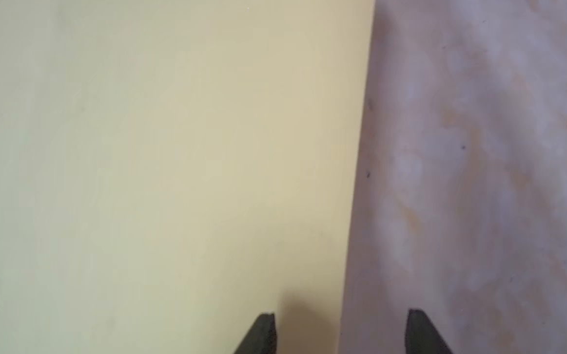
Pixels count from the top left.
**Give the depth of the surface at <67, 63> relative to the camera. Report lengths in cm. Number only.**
11.2

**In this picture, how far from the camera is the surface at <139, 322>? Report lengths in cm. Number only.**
10.6

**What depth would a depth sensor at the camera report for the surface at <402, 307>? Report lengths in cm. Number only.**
15.9

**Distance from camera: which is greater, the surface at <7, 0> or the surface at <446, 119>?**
surface at <446, 119>

